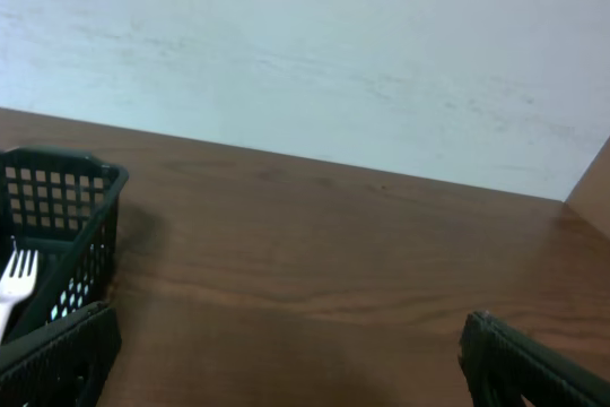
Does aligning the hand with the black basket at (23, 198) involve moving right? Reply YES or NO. NO.
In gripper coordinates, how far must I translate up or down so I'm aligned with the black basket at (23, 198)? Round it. It's 6 centimetres down in the gripper's frame.
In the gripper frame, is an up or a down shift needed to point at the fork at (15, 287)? Move down.
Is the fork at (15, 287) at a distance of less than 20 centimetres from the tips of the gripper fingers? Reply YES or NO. NO.
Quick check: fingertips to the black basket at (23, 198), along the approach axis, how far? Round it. 22 centimetres or so.
